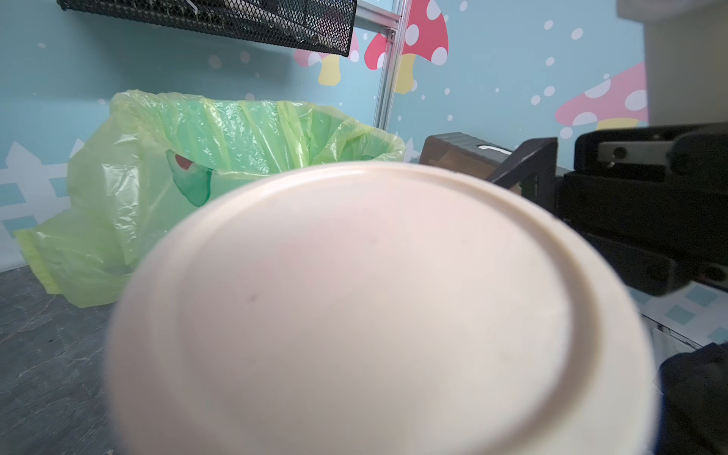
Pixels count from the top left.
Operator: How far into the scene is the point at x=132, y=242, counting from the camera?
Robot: It's about 15.7 cm away.
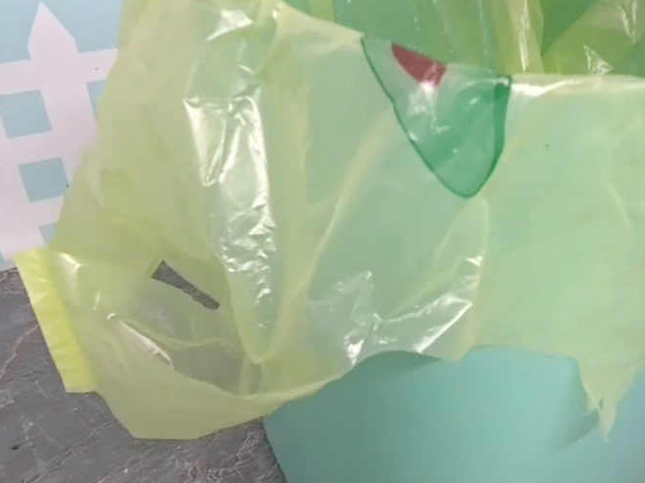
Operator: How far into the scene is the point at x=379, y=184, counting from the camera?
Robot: It's about 13.2 cm away.
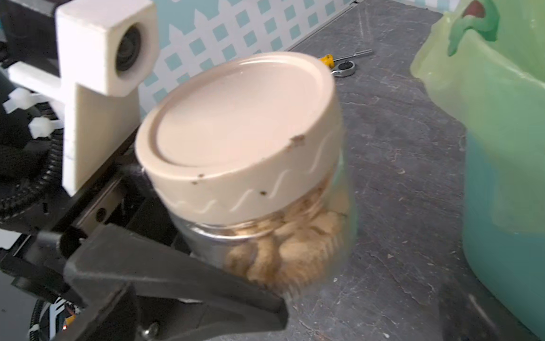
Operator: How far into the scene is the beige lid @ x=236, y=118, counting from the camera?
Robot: It's about 12.0 cm away.
